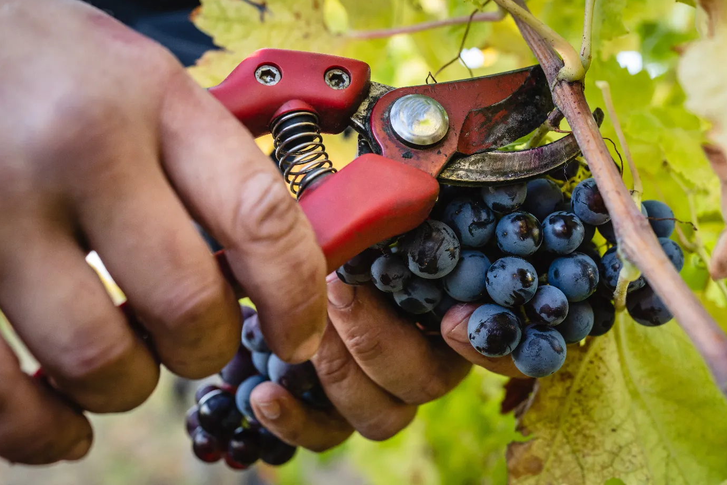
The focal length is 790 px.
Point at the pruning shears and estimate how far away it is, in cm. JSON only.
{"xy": [386, 141], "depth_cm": 24.2}
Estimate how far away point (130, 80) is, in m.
0.20
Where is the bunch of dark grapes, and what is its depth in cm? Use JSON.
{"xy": [518, 269], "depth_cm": 22.7}
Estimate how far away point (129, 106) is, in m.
0.19
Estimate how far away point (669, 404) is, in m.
0.27
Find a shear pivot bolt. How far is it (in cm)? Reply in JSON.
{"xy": [418, 120], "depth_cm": 24.0}
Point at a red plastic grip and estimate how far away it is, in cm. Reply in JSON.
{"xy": [292, 87], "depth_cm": 24.1}
